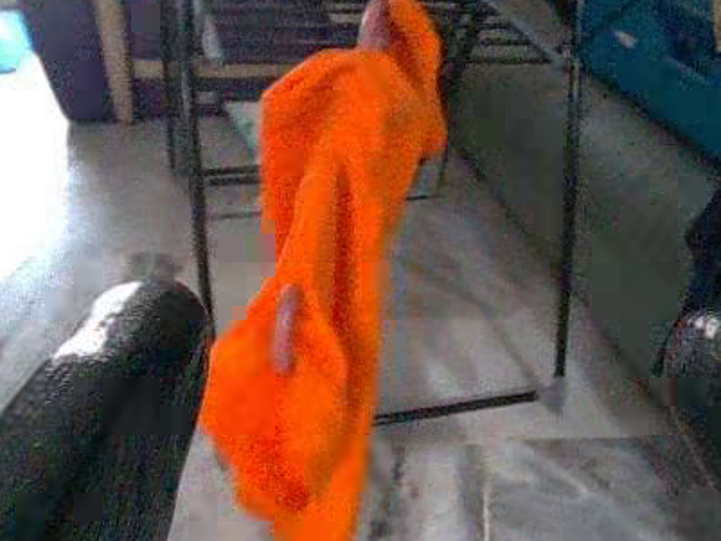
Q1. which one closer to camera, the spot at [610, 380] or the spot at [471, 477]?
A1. The spot at [471, 477] is closest.

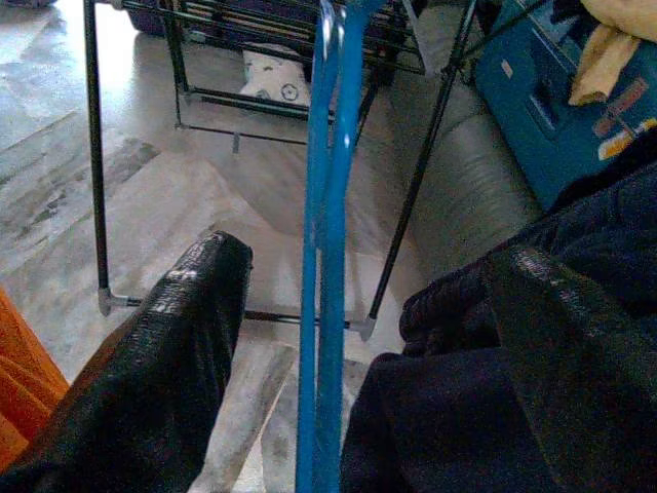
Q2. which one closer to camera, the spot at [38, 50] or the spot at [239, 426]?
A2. The spot at [239, 426] is closest.

